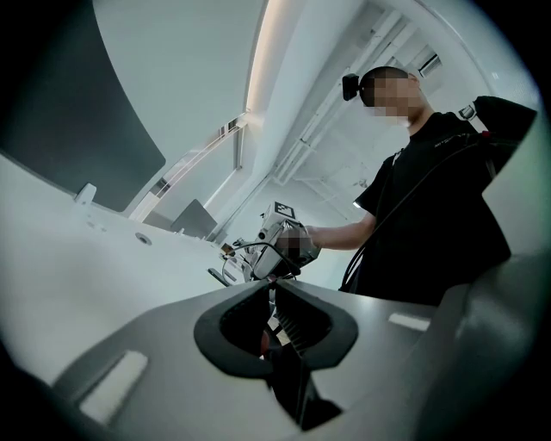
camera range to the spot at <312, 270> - 132.5 in
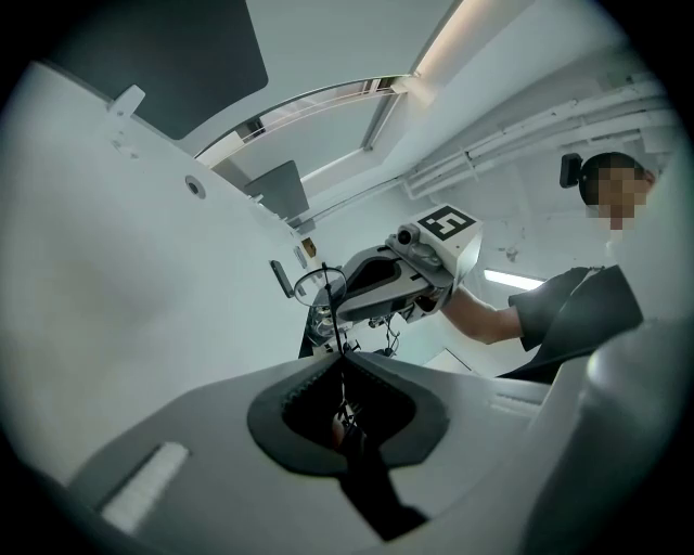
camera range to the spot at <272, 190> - 28.5 in
